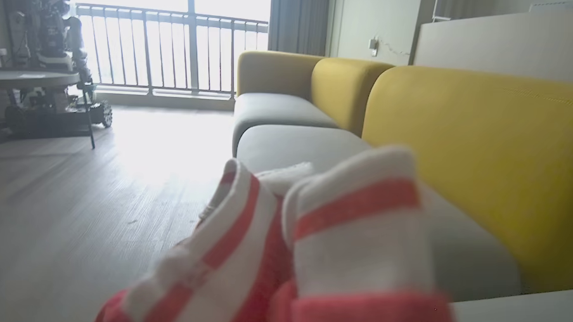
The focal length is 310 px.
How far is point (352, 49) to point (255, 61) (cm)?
approximately 77.2 cm
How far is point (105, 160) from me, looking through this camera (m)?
approximately 1.838 m
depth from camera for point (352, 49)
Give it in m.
approximately 2.452 m
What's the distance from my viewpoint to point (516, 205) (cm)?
approximately 63.3 cm
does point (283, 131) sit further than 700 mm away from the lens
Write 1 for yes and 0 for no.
1
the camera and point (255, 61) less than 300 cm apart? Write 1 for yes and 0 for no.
1
